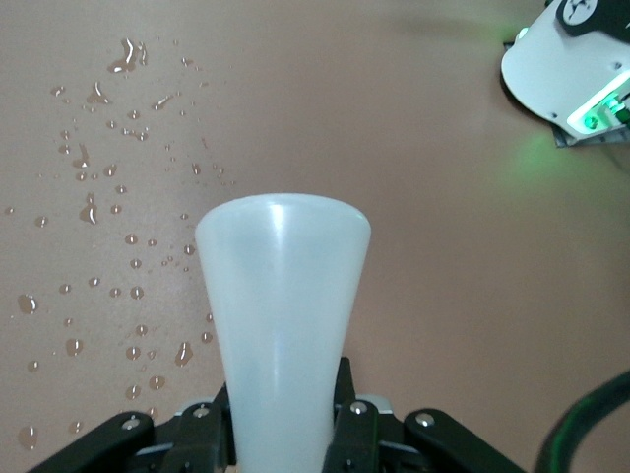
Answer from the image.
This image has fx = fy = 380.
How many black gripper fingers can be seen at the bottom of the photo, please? Two fingers
How much distance separates the camera from pixel x=316, y=86? Roughly is fine. 18 inches.
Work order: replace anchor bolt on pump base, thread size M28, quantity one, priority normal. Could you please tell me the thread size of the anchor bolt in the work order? The anchor bolt's thread size is M28.
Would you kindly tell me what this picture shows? It shows a tapered, whitish cup held between black gripper fingers over a brown surface with drops of liquid on the left and a white device with a green light at the top right.
between pixel x=497, y=369 and the point located at x=282, y=304 which is further from camera Pixel x=497, y=369.
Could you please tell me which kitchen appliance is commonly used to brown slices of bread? A toaster
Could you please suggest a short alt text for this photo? A robot gripper holds a translucent white cup above a brown surface dotted with water droplets.
